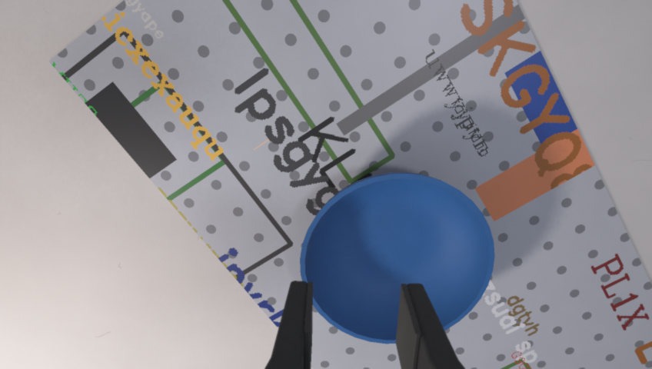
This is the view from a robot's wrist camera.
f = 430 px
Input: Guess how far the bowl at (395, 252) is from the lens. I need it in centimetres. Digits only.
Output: 28.8
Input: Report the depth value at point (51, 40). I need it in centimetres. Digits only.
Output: 24.7
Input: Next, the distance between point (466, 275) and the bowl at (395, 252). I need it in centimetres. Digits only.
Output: 4.7
